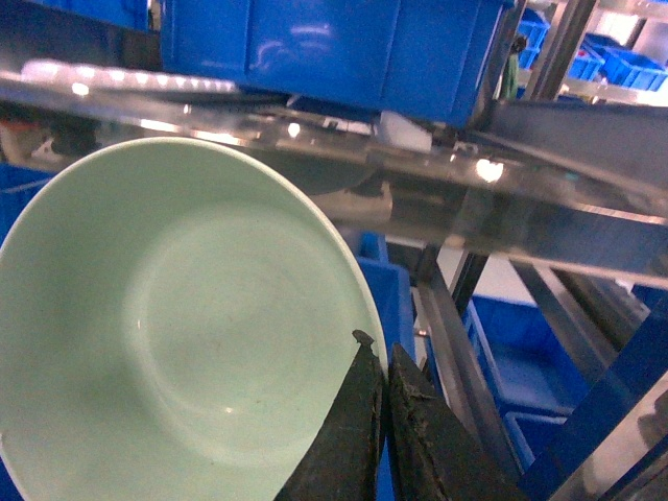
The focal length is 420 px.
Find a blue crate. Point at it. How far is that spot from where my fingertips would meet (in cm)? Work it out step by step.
Where the fingertips would meet: at (380, 356), depth ≈ 10.1 cm
Blue crate: at (411, 57), depth ≈ 55.1 cm
Forward = object depth - fingertip depth = 55.1 - 10.1 = 45.0 cm
Right of the fingertips ≈ 8.1 cm
Down from the fingertips ≈ -29.0 cm
Distance = √(forward² + right² + down²) = √(45.0² + 8.1² + (-29.0)²) = 54.1 cm
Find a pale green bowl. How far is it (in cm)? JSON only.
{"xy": [184, 300], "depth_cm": 15.3}
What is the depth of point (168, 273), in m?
0.151
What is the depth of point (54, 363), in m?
0.144
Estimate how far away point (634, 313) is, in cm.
51.8
